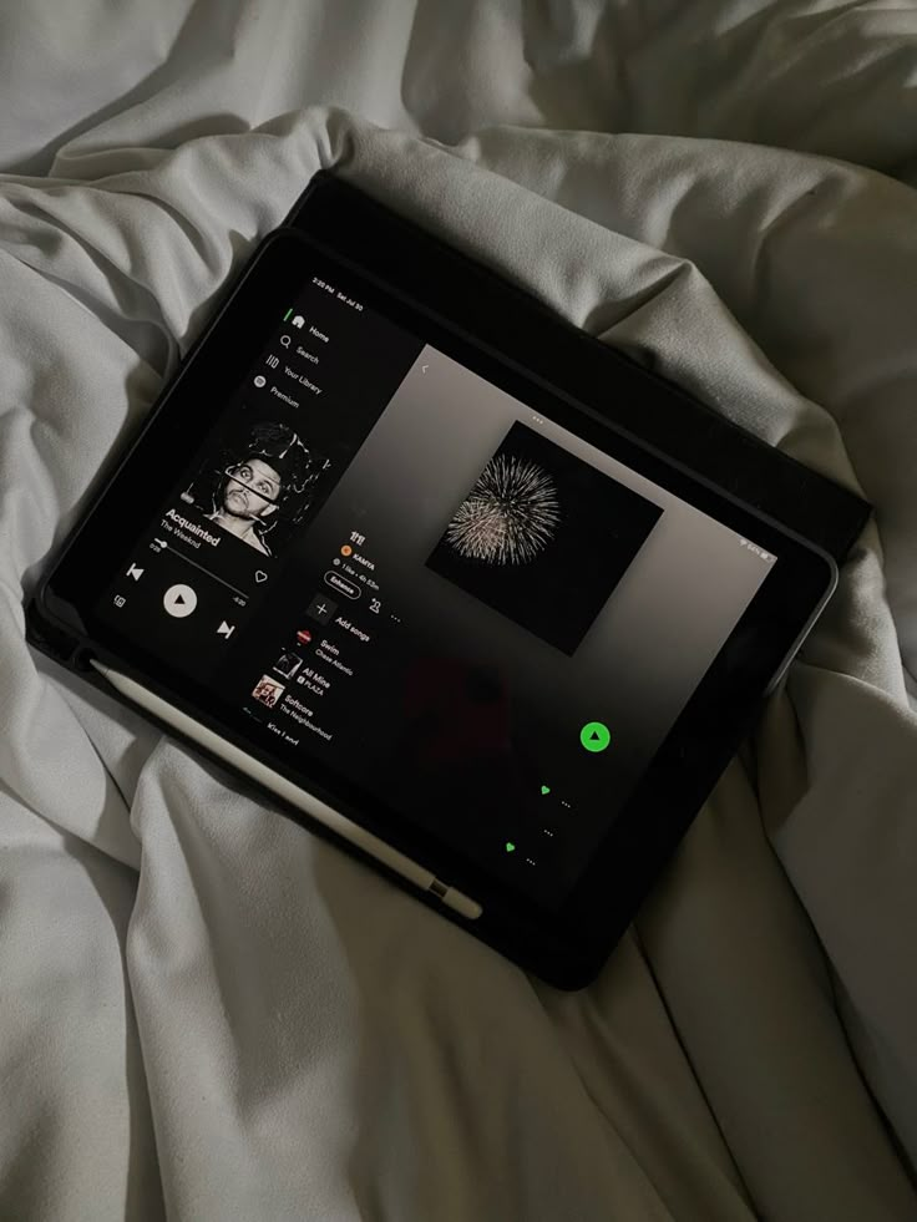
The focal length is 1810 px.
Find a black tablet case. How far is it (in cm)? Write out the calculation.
Position in the image: (578, 365)
Edges: (304, 191), (857, 535)
Apparent size = sqrt((857 - 304)^2 + (535 - 191)^2) = 651 px
Real size: about 25.3 cm
Depth = focal length * real size / apparent size = 1810 * 25.3 / 651 = 70.3 cm
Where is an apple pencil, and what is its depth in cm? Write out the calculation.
Position in the image: (293, 792)
Edges: (95, 665), (480, 912)
Apparent size = sqrt((480 - 95)^2 + (912 - 665)^2) = 457 px
Real size: about 17.1 cm
Depth = focal length * real size / apparent size = 1810 * 17.1 / 457 = 67.7 cm
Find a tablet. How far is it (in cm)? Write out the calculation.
Position in the image: (434, 603)
Edges: (147, 422), (708, 784)
Apparent size = sqrt((708 - 147)^2 + (784 - 422)^2) = 668 px
Real size: about 25.2 cm
Depth = focal length * real size / apparent size = 1810 * 25.2 / 668 = 68.3 cm
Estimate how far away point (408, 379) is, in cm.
68.8
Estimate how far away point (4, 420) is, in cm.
68.1
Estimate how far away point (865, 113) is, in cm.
71.0
